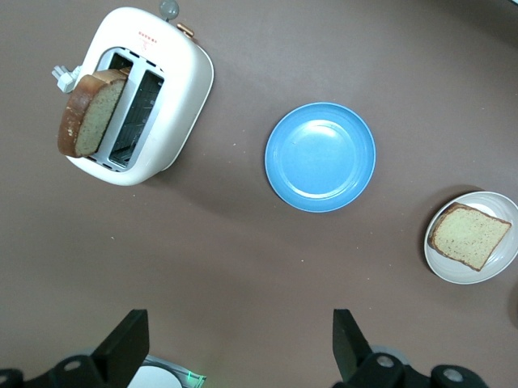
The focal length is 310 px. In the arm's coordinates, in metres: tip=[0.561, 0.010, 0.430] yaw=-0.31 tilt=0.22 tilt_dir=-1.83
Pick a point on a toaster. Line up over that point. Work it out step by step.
Toaster: pixel (167, 86)
Spot straight below the gripper: (252, 160)
Gap right in the picture ≈ -0.099 m
Gap up in the picture ≈ 0.126 m
Picture right, in the arm's axes = (cos(yaw), sin(yaw)) = (cos(-0.31), sin(-0.31)) = (0.952, -0.305)
Picture up, in the arm's axes = (-sin(yaw), cos(yaw)) = (0.305, 0.952)
Move = gap right × picture right + gap up × picture up = -0.099 × (0.952, -0.305) + 0.126 × (0.305, 0.952) = (-0.056, 0.150) m
Target = tip + move = (0.561, 0.010) + (-0.056, 0.150) = (0.505, 0.160) m
Length of the move = √((-0.056)² + 0.150²) = 0.160 m
Lined up already (within 0.02 m)? 0.160 ≥ 0.02, so no
